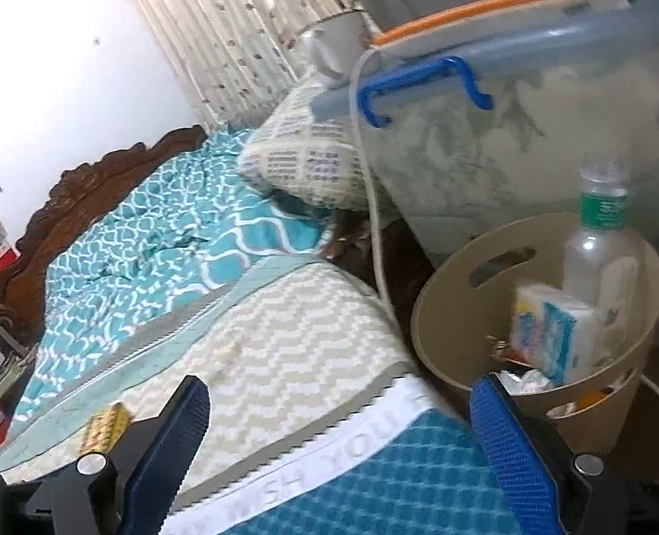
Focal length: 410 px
How far is pixel (51, 113) located from the yellow box at (107, 429) in millimeters?
~2283 millimetres.
How far is the green label at (602, 210) located from pixel (81, 15) in millimeters?
~2803 millimetres.
How far is pixel (577, 338) located from the beige trash bin at (445, 320) in millimeters?
~137 millimetres.
How far is pixel (627, 45) located from pixel (349, 86) in millimeters?
~312 millimetres.
